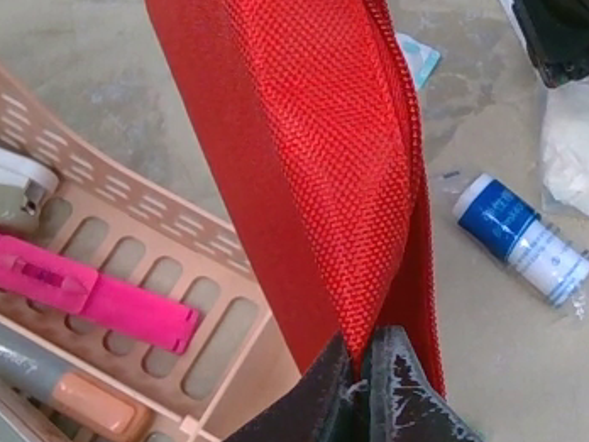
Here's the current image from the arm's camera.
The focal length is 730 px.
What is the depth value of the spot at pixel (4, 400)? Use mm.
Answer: 340 mm
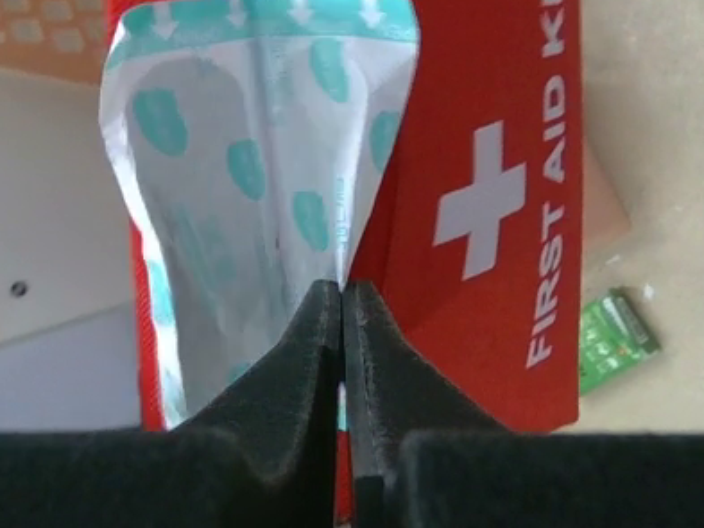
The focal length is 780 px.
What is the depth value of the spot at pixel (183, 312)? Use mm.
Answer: 145 mm
